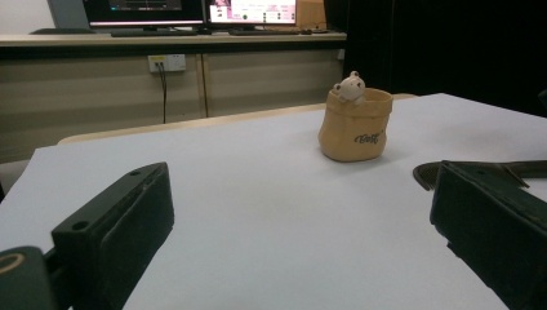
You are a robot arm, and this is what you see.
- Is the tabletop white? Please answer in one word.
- Yes
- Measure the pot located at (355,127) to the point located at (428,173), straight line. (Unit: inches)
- 3.9 in
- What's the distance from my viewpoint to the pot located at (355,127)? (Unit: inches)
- 12.9 in
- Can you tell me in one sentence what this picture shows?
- Two dark gripper fingers reach over a white table that holds a tan sack-shaped container with a little animal figure on its rim, with lit monitors on a desk behind.
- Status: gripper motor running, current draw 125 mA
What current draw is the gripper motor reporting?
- 125 mA
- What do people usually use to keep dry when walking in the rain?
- An umbrella or raincoat
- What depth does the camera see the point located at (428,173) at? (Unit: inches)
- 12.7 in
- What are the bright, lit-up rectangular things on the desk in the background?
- Computer monitors
